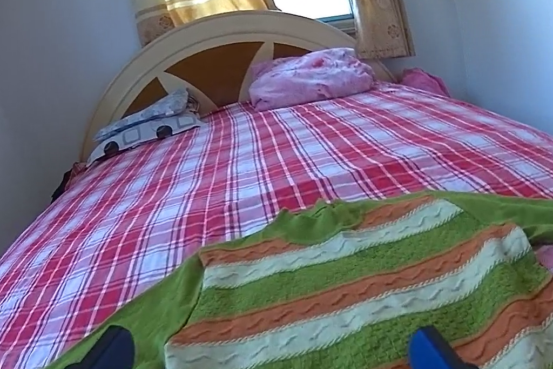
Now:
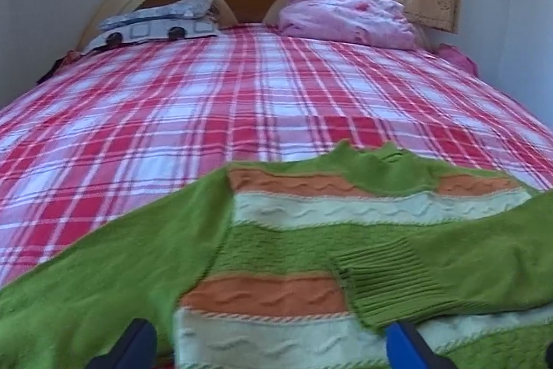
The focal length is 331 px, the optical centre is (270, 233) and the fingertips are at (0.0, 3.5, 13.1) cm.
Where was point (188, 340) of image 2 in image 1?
[171, 359]
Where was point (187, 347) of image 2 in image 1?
[170, 363]
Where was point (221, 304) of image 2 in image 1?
[193, 338]
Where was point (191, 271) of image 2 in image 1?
[176, 323]
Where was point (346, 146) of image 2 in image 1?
[285, 212]
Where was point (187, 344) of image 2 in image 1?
[170, 361]
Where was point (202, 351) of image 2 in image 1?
[178, 364]
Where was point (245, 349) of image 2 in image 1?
[205, 360]
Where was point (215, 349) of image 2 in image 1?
[186, 362]
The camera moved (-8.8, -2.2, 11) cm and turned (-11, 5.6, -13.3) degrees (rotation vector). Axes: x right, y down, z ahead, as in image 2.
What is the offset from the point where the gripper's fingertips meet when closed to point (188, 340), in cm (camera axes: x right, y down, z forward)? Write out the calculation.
In image 1: (171, 359)
Lens distortion: too large to triangulate
Depth by eye ≈ 16.2 cm
Right of the camera ≈ -4.2 cm
Down from the camera ≈ 5.5 cm
From the fingertips = (right, down, depth) - fingertips = (-4.2, 5.5, 16.2) - (0.0, 3.5, 13.1) = (-4.2, 2.0, 3.1) cm
If I closed now, would that point be between the fingertips? no
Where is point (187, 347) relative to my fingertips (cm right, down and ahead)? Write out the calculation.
In image 1: (170, 363)
Lens distortion: too large to triangulate
Depth by eye ≈ 15.9 cm
Right of the camera ≈ -4.3 cm
Down from the camera ≈ 5.8 cm
From the fingertips = (right, down, depth) - fingertips = (-4.3, 5.8, 15.9) - (0.0, 3.5, 13.1) = (-4.3, 2.3, 2.8) cm
If I closed now, would that point be between the fingertips? no
